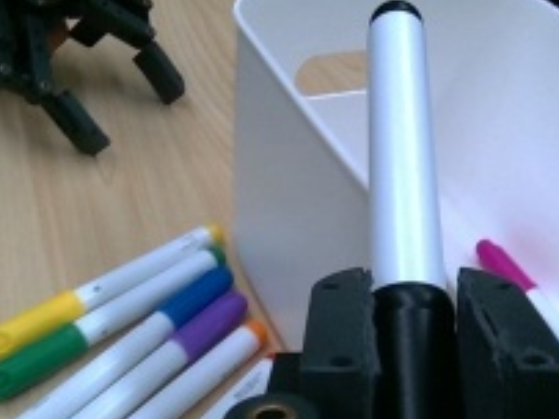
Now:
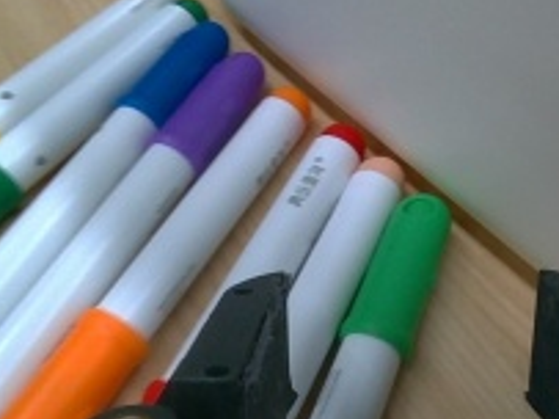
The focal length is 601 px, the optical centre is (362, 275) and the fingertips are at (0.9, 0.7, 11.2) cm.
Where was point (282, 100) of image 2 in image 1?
[250, 330]
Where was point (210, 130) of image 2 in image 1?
[204, 338]
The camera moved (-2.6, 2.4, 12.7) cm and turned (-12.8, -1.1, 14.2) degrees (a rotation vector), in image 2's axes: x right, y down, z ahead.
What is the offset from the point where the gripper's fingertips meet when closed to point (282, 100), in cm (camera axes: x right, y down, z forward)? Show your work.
Same point in image 1: (250, 330)
Lens distortion: small
With the camera's turn undone = (250, 330) rotated by (12.8, 1.1, -14.2) degrees = (262, 221)
Parallax in y = 221 - 100 = 121 px
Pixels from centre = 221 - 275 = -54 px
Depth = (focal length * move down - pixels from centre * move ahead) / parallax = (601 * 2.4 - (-54) * 12.7) / 121 = (1442.4 - (-685.8)) / 121 = 2128.2 / 121 = 17.6 cm
Right of the camera = (x - centre x) * depth / focal length = (282 - 362) * 17.6 / 601 = -2.3 cm
Down from the camera = (y - centre y) * depth / focal length = (100 - 275) * 17.6 / 601 = -5.1 cm
Offset = (right, down, depth) - fingertips = (-2.3, -5.1, 17.6) - (0.9, 0.7, 11.2) = (-3.2, -5.8, 6.4) cm
Would the fingertips close on that exact spot? no
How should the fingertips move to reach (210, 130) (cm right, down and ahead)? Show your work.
Same point in image 1: (204, 338)
Lens distortion: small
With the camera's turn undone = (204, 338) rotated by (12.8, 1.1, -14.2) degrees = (221, 240)
Parallax in y = 240 - 130 = 110 px
Pixels from centre = 240 - 275 = -35 px
Depth = (focal length * move down - pixels from centre * move ahead) / parallax = (601 * 2.4 - (-35) * 12.7) / 110 = (1442.4 - (-444.5)) / 110 = 1886.9 / 110 = 17.2 cm
Right of the camera = (x - centre x) * depth / focal length = (210 - 362) * 17.2 / 601 = -4.4 cm
Down from the camera = (y - centre y) * depth / focal length = (130 - 275) * 17.2 / 601 = -4.1 cm
Offset = (right, down, depth) - fingertips = (-4.4, -4.1, 17.2) - (0.9, 0.7, 11.2) = (-5.3, -4.8, 6.0) cm
Would the fingertips close on that exact spot? no
